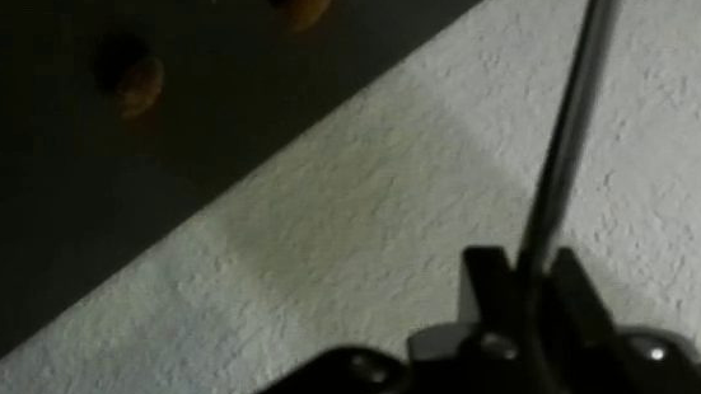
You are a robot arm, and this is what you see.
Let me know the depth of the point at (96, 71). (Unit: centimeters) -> 22 centimeters.
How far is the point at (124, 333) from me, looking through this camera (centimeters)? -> 31 centimeters.
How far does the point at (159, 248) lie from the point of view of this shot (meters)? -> 0.32 meters.
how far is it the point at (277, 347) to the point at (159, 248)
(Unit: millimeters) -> 54 millimeters.
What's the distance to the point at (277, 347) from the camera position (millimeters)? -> 309 millimeters.
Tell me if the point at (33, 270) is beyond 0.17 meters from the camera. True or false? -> True.
